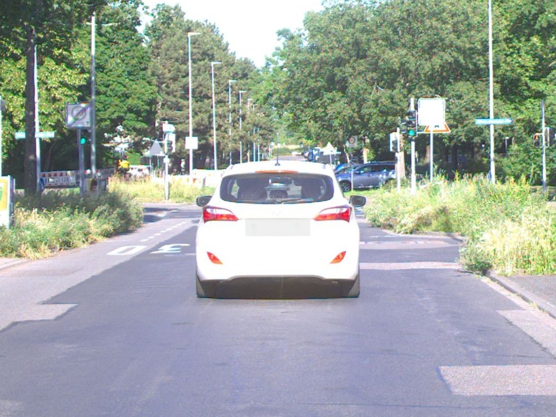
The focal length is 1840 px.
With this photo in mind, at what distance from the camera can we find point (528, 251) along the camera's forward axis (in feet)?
78.3

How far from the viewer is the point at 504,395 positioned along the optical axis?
12.0 meters

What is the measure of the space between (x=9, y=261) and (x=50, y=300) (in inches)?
342

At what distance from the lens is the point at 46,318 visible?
17.9 m

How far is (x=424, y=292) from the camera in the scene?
20.8 m

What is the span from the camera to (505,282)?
74.7 ft

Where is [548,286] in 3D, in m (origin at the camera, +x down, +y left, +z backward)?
(0.90, -3.15, -21.32)

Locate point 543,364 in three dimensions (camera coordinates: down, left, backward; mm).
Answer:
(1178, -2014, -13882)

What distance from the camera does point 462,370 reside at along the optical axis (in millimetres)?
13233

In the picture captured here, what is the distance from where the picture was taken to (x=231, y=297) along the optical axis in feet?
64.9

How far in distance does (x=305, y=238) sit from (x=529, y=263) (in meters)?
5.67

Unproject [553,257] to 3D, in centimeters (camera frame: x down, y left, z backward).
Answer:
(62, -353, -2349)

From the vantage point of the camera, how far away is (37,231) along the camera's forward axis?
1241 inches

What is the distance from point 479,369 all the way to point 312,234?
19.0ft

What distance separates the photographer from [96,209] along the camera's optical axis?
4151 cm

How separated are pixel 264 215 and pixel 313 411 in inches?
309
